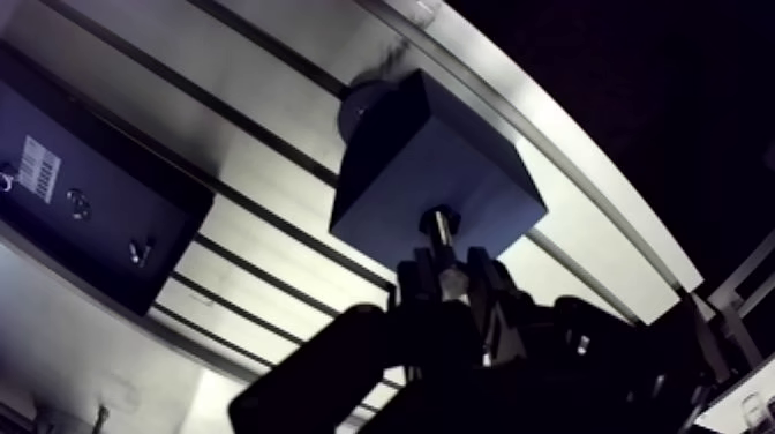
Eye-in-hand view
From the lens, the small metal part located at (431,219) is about 20 cm away.
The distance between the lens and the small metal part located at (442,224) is 19 cm.
